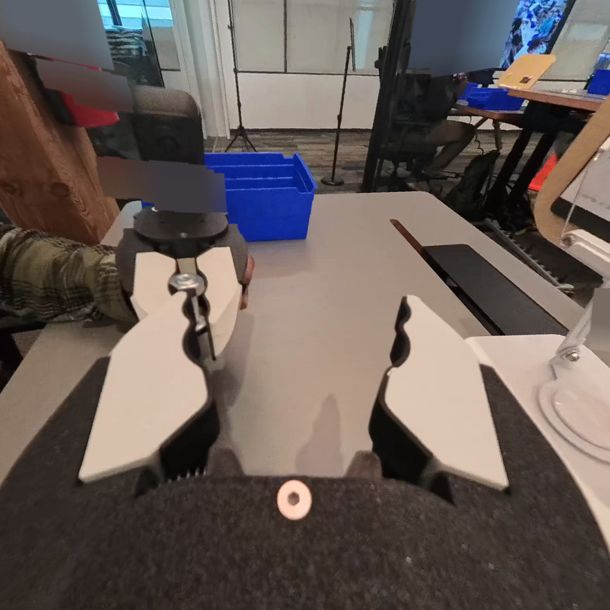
Query: How far away from the viewer does the spot at x=43, y=167 sit?
[A] 32 centimeters
[B] 57 centimeters
Result: B
Query: Does the camera see the spot at x=254, y=316 from a shorter distance than the spot at x=401, y=362?
[A] No
[B] Yes
Result: A
Query: Camera-to-spot at x=365, y=412 range?
[A] 52 centimeters
[B] 28 centimeters
Result: B
Query: the spot at x=246, y=130 vs the spot at x=341, y=332, which is further away
[A] the spot at x=246, y=130
[B] the spot at x=341, y=332
Result: A
Query: distance from camera to the spot at x=163, y=476?
[A] 6 centimeters
[B] 9 centimeters
Result: A
